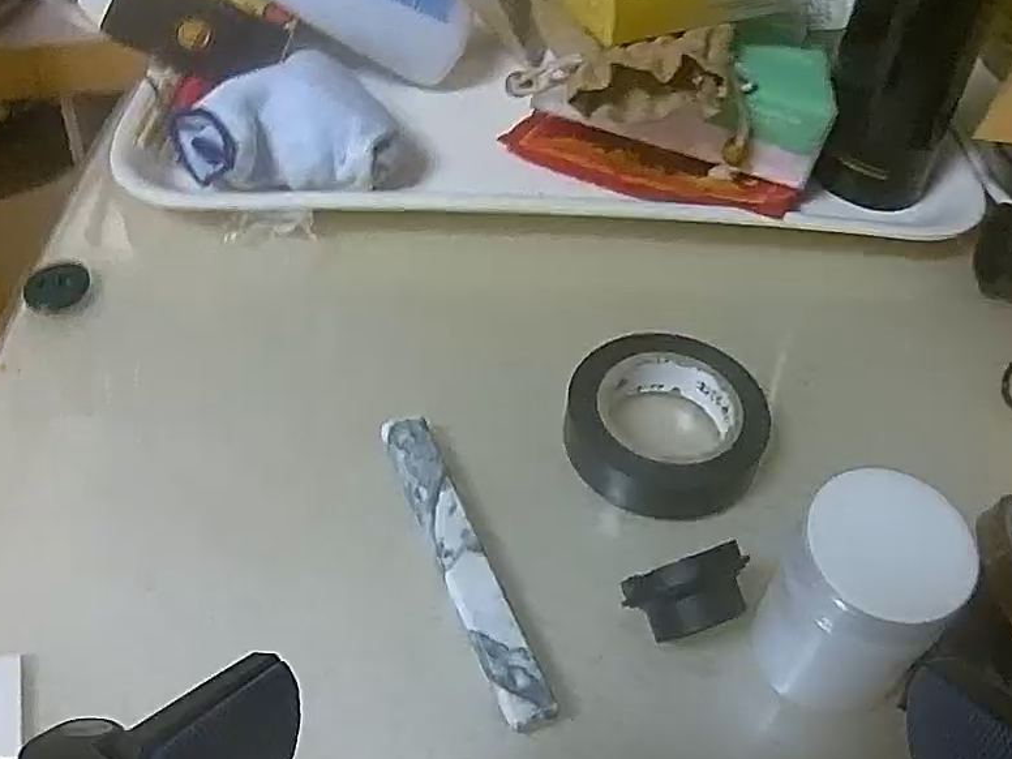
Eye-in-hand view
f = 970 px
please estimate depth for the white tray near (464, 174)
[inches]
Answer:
around 17 in
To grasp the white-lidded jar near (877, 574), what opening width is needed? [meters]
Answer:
around 0.05 m
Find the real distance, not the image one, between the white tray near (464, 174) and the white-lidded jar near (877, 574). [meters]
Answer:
around 0.27 m
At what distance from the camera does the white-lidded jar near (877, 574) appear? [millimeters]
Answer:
around 252 mm
